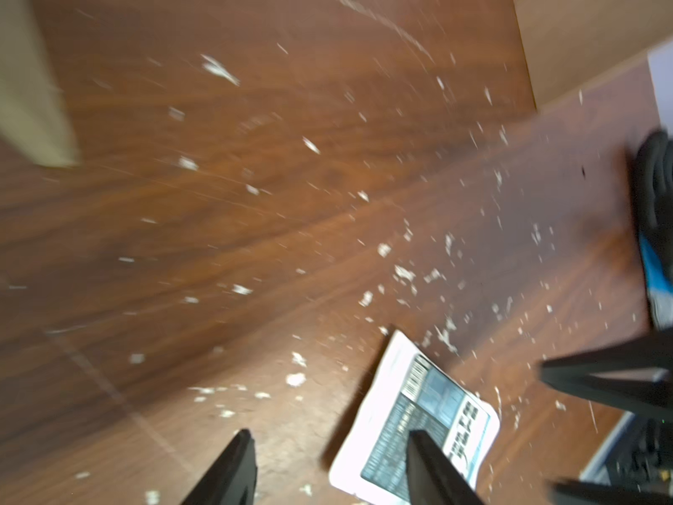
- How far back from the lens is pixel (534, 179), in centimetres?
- 29.0cm.
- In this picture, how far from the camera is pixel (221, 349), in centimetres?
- 14.2cm.
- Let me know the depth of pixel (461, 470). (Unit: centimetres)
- 19.4cm.
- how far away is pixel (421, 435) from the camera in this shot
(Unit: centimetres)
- 8.6cm.
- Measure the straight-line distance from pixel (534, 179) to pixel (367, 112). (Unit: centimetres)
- 19.6cm.
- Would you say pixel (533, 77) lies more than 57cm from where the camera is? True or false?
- False.
